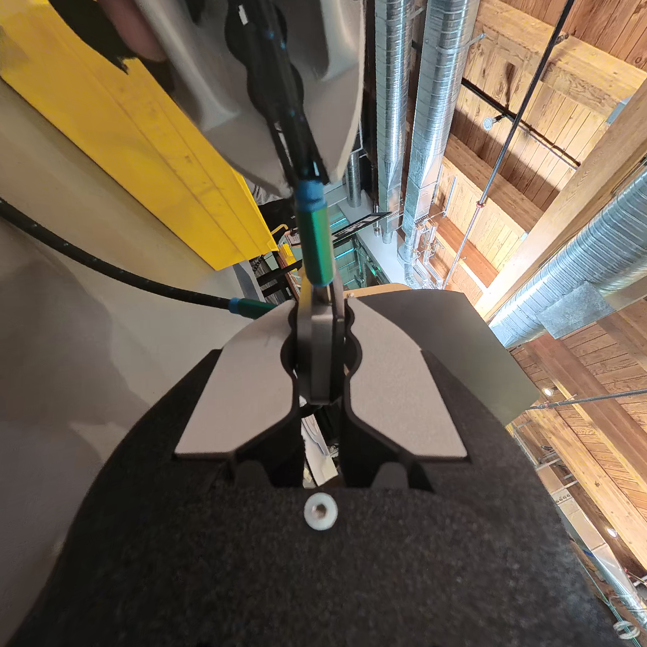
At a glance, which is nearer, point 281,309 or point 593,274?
point 281,309

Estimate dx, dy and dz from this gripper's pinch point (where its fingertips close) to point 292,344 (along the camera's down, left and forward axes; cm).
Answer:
(1.8, 1.1, -4.0)

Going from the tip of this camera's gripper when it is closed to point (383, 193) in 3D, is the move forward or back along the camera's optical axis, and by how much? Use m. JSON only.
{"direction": "forward", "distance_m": 4.705}

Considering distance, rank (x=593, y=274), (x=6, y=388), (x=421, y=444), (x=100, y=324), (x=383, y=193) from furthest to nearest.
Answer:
(x=383, y=193) → (x=593, y=274) → (x=100, y=324) → (x=6, y=388) → (x=421, y=444)

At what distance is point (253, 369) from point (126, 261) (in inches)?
7.56

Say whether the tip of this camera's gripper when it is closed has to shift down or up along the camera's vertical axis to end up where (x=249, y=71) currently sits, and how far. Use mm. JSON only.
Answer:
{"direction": "up", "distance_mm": 65}

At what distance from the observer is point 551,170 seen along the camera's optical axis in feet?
8.81

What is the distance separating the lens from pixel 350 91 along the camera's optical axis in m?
0.08

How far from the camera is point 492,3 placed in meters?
2.41

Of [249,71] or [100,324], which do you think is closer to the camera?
[249,71]

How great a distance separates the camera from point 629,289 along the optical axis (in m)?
1.89

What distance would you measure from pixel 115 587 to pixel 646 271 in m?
2.65

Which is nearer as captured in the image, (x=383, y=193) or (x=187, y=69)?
(x=187, y=69)

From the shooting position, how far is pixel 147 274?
0.23 meters

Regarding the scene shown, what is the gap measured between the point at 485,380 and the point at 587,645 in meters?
0.53

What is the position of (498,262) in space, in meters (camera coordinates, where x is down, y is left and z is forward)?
(-0.908, -2.580, 4.009)

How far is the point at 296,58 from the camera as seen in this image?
0.08m

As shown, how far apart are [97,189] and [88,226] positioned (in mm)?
58

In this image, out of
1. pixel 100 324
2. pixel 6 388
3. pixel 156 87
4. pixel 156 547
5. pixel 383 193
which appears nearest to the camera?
pixel 156 547

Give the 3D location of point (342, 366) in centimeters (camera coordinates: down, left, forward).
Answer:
(1.6, -0.7, 10.2)

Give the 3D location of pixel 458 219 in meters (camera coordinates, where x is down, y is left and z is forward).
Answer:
(-1.680, -2.194, 4.402)

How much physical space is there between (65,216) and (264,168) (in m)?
0.18

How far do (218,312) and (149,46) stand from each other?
29.7 centimetres

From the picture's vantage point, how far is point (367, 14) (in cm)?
325.6

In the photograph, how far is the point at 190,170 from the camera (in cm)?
26.8

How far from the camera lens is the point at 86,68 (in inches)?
7.25

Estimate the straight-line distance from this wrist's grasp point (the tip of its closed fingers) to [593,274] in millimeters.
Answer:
2595
